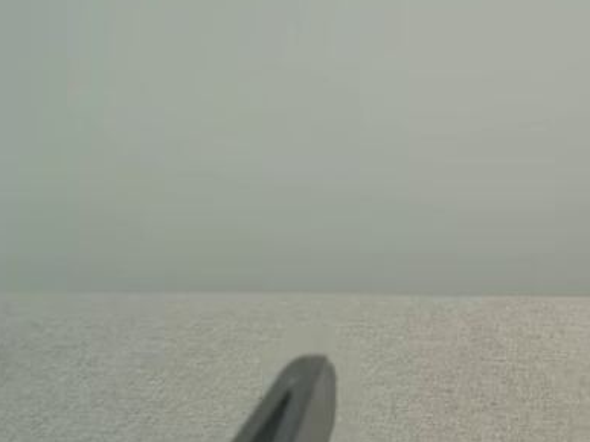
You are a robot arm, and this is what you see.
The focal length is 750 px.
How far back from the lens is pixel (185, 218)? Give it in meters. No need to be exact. Close to 0.78 meters.
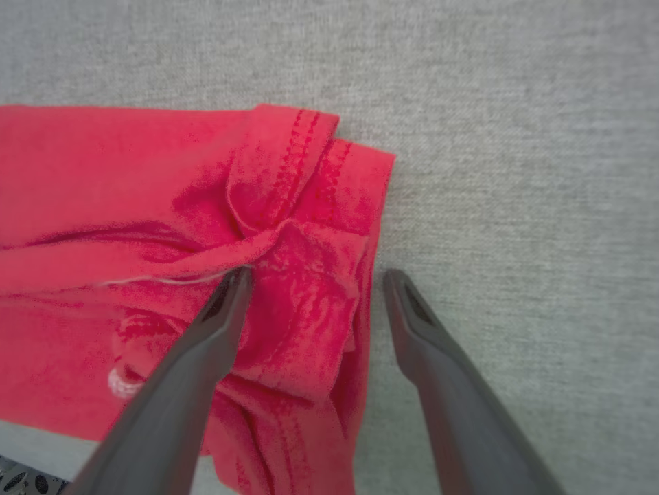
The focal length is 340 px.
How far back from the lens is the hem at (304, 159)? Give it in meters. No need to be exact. Close to 0.09 meters.
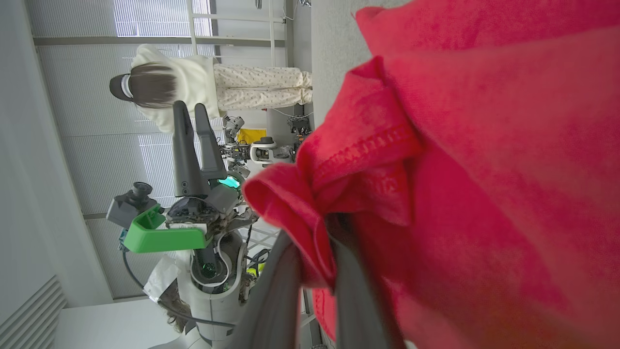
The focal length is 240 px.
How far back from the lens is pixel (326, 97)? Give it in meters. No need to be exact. Close to 0.33 meters.
